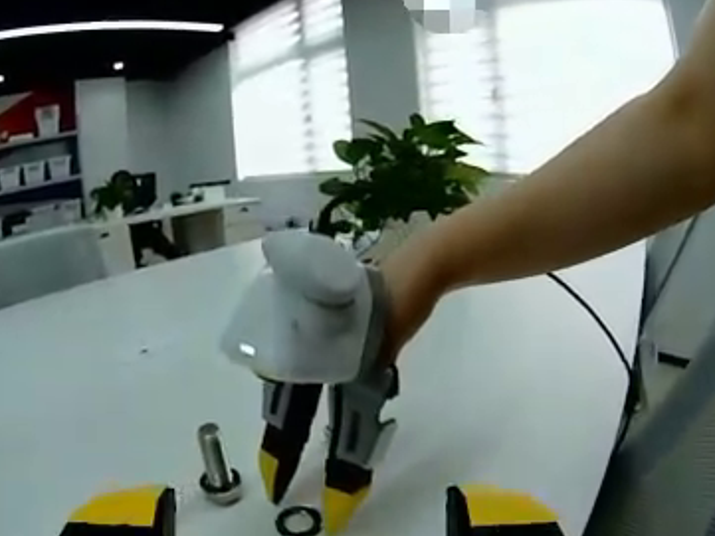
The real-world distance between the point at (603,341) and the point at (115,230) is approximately 2848 mm.
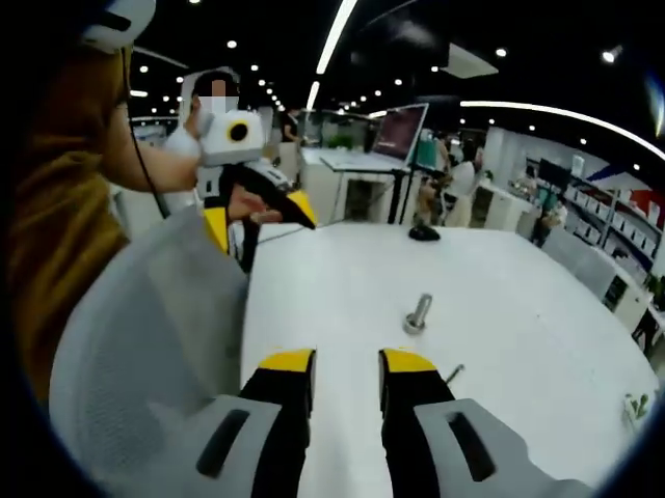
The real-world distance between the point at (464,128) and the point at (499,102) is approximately 1543 mm.
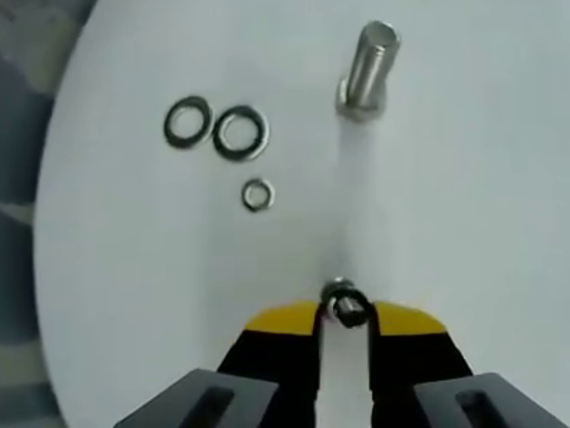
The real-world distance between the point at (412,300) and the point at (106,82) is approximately 260 mm.
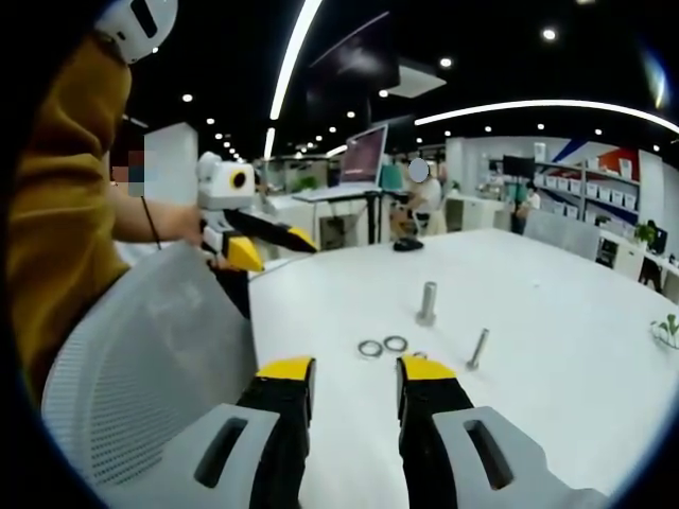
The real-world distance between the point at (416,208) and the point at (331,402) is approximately 2270 mm.
